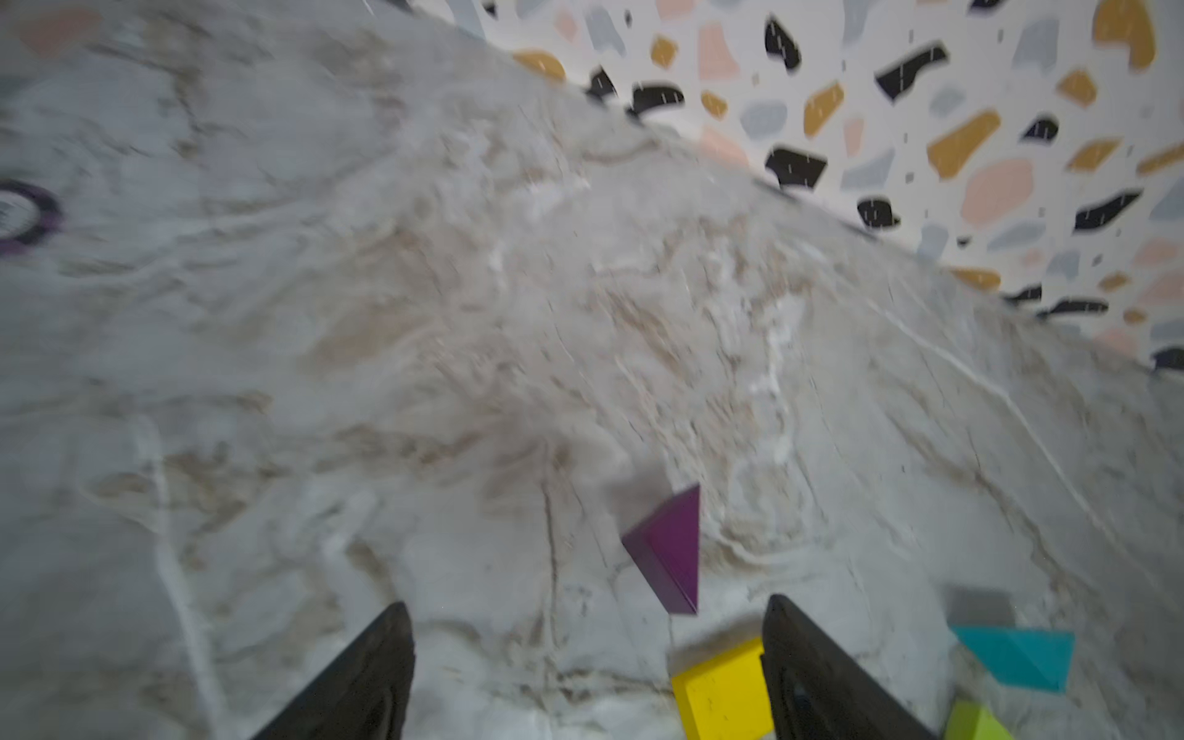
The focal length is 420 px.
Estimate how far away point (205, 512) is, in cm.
17.5
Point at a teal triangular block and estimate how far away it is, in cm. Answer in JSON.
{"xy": [1025, 658], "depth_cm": 22.5}
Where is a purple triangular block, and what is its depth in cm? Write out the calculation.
Pixel: (660, 543)
Opposite edges: (626, 548), (698, 549)
Size in the image = √((698 - 626)² + (549 - 548)²) = 72 px
Physical size ≈ 3.6 cm
Depth = focal length × physical size / size in the image = 420 × 3.6 / 72 = 21.0 cm
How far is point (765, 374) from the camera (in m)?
0.291
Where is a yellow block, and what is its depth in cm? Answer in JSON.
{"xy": [721, 695], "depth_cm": 18.8}
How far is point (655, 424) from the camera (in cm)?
25.0
